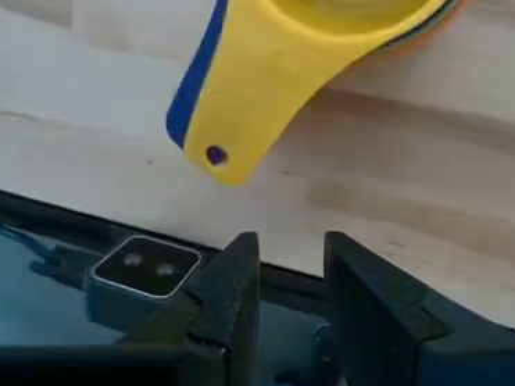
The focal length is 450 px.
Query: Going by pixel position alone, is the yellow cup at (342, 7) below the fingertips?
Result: No
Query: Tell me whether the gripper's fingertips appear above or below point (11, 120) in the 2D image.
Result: Below
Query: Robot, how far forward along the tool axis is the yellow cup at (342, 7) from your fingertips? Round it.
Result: 7 cm
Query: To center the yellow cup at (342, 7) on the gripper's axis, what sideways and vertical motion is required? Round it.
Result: Right: 2 cm / up: 5 cm
